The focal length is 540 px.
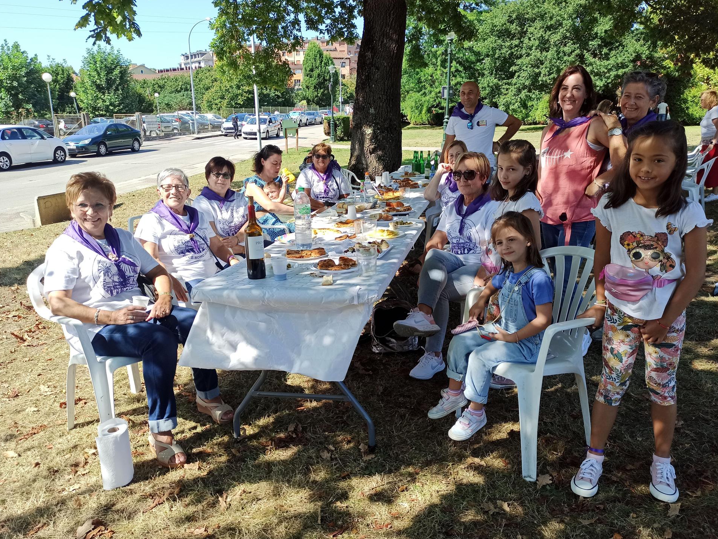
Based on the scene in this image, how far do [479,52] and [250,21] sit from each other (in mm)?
23328

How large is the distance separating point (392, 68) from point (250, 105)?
2158 inches

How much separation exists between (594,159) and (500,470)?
228 centimetres

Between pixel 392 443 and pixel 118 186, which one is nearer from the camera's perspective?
pixel 392 443

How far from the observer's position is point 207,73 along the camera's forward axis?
6050cm

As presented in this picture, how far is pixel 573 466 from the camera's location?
9.41 ft

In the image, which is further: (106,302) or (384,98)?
(384,98)

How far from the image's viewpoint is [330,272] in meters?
2.94

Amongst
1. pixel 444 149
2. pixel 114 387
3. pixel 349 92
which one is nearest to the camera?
pixel 114 387

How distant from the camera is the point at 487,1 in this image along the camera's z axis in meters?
30.2

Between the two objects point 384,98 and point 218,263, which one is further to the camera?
point 384,98

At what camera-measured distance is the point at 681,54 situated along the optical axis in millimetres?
9429

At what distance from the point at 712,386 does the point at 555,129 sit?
2.08 metres

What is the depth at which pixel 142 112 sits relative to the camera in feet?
159

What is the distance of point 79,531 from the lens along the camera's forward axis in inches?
98.6

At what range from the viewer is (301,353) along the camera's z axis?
108 inches

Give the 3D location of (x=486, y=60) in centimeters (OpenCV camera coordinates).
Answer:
(727, -1199, 3072)

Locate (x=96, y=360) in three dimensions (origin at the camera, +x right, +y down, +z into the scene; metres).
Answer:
(-1.44, 0.49, 2.97)

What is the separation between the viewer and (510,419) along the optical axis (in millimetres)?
3354

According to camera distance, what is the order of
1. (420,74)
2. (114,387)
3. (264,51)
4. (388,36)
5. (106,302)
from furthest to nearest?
1. (420,74)
2. (264,51)
3. (388,36)
4. (114,387)
5. (106,302)

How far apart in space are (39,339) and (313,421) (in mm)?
3008

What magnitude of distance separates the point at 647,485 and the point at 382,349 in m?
2.06

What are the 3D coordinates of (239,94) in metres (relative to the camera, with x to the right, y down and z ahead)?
(-12.38, -18.20, 56.05)
